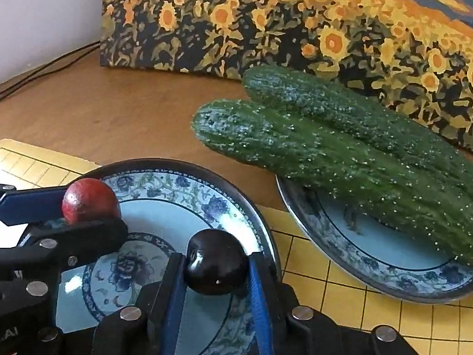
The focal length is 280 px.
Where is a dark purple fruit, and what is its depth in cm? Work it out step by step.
Location: (216, 266)
Edge pixels: (186, 259), (247, 266)
Size in the image = √((247 - 186)² + (266 - 259)²) = 61 px
Physical size ≈ 2.5 cm
Distance from the camera = focal length × physical size / size in the image = 280 × 2.5 / 61 = 11.5 cm
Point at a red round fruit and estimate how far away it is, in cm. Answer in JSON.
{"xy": [88, 198], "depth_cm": 12.5}
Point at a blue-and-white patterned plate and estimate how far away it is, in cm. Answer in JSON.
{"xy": [397, 264], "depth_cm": 12.5}
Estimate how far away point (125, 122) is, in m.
0.23
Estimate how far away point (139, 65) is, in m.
0.29
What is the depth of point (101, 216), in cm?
12.6
